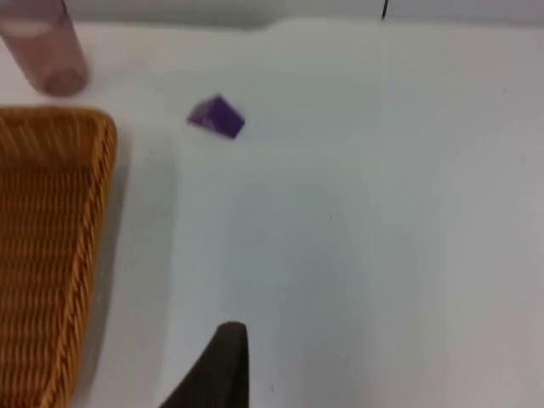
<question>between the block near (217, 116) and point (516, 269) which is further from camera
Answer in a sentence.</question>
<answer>The block near (217, 116) is further away.</answer>
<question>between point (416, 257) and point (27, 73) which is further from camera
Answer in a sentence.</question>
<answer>Point (27, 73) is further away.</answer>
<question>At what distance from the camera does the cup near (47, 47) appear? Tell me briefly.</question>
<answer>About 20.0 inches from the camera.</answer>
